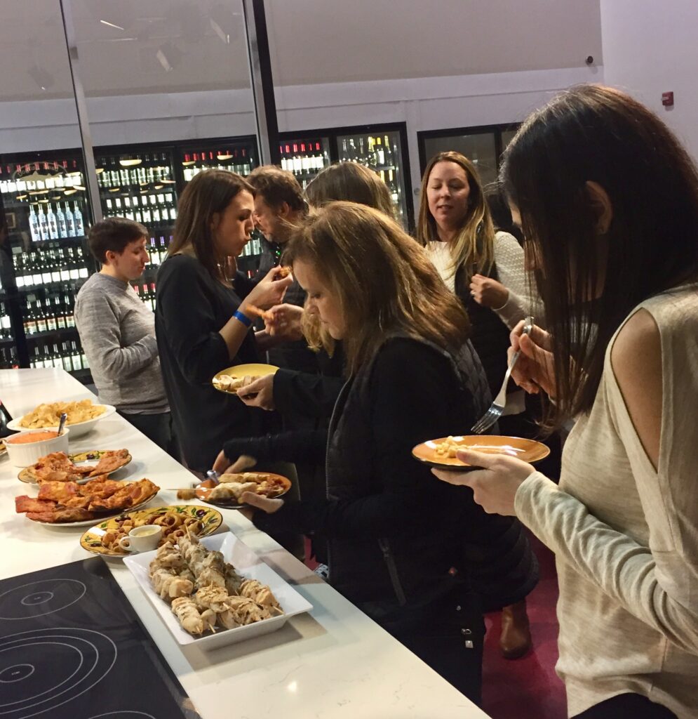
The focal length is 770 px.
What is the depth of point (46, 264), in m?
5.293
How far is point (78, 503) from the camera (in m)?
1.820
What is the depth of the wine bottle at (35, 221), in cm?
518.8
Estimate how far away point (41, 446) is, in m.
2.260
